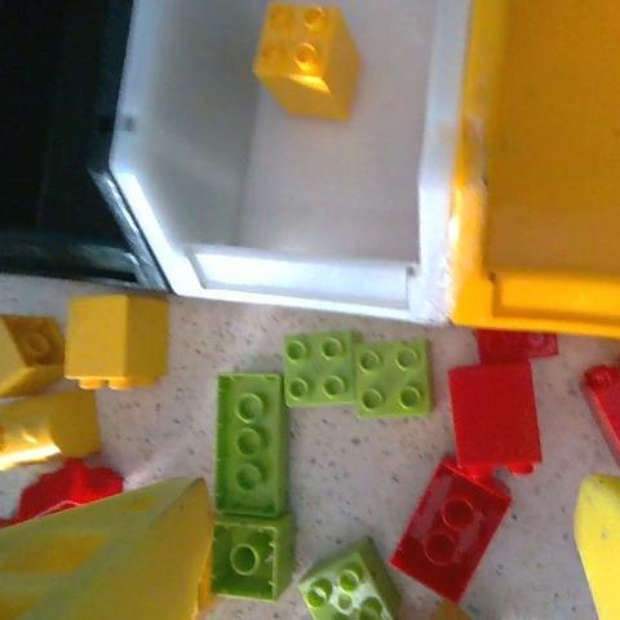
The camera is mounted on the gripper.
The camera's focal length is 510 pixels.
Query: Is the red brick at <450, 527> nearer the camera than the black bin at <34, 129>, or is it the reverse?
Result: red brick
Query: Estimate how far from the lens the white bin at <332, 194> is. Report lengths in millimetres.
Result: 240
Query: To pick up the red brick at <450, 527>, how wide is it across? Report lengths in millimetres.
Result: 31
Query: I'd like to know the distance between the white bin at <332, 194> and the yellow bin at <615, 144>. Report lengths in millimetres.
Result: 127
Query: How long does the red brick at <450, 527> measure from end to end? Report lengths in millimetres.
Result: 47
